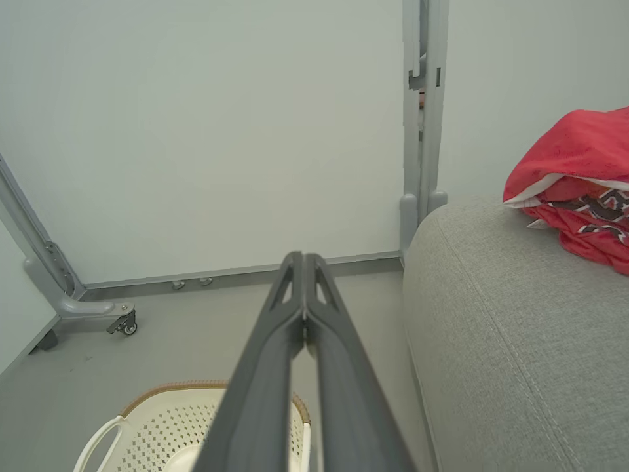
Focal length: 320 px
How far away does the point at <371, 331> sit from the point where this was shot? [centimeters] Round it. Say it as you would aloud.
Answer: seventy-three centimetres
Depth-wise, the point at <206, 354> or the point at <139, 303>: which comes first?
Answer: the point at <206, 354>
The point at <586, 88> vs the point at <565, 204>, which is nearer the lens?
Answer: the point at <565, 204>
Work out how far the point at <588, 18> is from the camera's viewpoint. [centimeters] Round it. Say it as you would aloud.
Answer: sixty centimetres
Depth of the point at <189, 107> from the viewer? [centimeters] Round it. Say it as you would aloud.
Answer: sixty-seven centimetres
